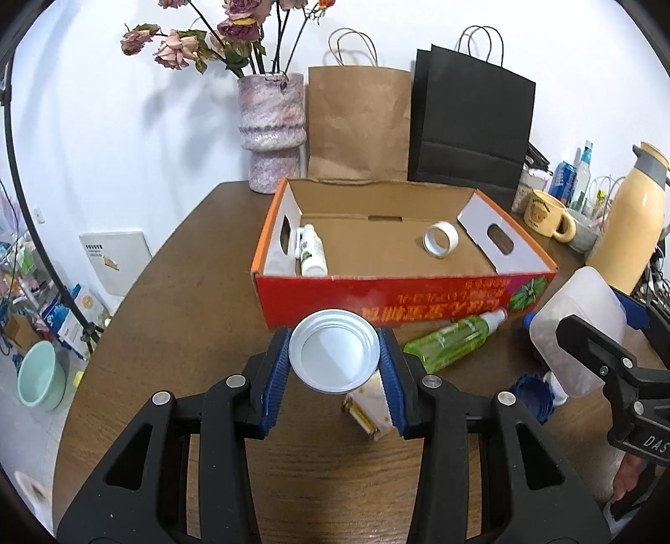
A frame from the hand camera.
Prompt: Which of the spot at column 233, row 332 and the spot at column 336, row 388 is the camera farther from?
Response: the spot at column 233, row 332

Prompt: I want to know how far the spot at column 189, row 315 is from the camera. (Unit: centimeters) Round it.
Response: about 24 cm

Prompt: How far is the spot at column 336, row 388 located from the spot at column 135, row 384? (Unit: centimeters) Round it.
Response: about 21 cm

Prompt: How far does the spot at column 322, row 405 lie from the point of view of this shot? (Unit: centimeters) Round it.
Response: about 18 cm

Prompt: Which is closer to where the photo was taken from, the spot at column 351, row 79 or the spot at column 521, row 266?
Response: the spot at column 521, row 266

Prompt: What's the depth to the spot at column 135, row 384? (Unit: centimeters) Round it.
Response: about 17 cm

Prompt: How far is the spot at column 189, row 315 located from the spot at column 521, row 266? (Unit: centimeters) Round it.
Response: about 40 cm

